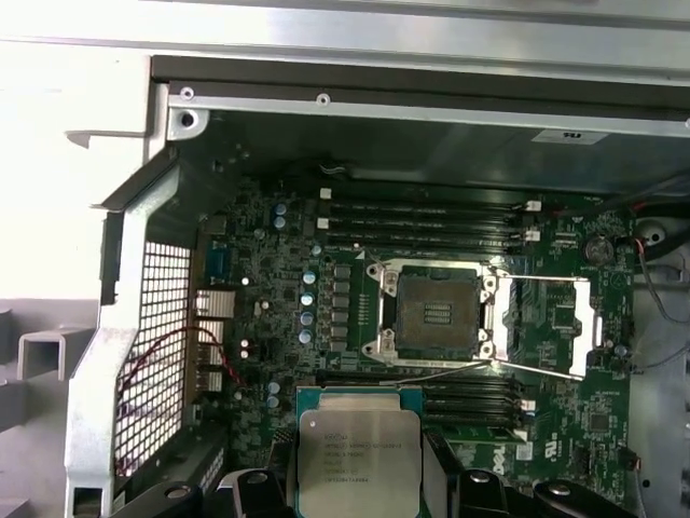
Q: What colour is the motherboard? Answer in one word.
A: Green
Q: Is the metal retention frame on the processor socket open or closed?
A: Open
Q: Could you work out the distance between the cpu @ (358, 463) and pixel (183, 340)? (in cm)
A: 15.8 cm
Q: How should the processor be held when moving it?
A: By its edges, without touching the contacts
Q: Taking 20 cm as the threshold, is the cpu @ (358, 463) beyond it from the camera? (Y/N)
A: N
